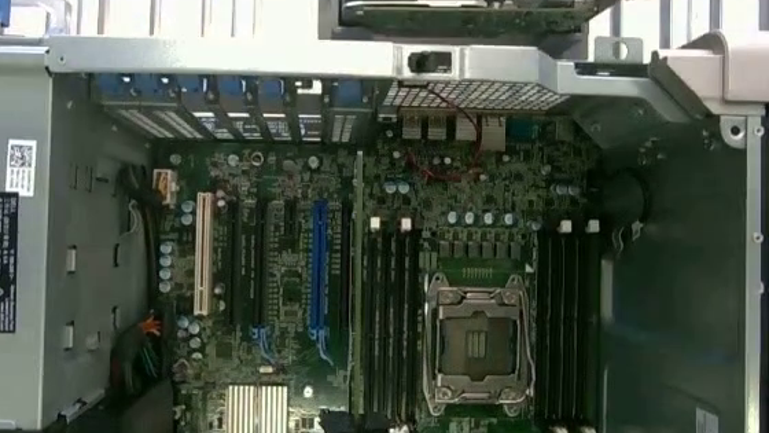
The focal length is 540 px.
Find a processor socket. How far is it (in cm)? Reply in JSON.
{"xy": [477, 345], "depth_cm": 39.1}
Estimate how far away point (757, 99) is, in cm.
24.8
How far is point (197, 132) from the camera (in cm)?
36.4
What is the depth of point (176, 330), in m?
0.39
